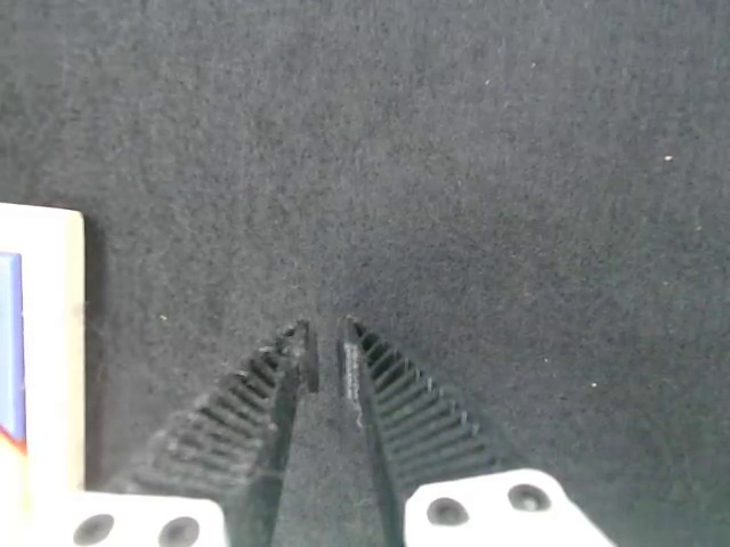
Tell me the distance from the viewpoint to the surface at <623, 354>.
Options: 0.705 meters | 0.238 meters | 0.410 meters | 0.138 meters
0.138 meters
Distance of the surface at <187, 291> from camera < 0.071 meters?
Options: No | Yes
No
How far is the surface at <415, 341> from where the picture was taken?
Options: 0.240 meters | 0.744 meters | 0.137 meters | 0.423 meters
0.137 meters
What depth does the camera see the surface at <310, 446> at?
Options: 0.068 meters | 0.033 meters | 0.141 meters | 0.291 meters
0.141 meters
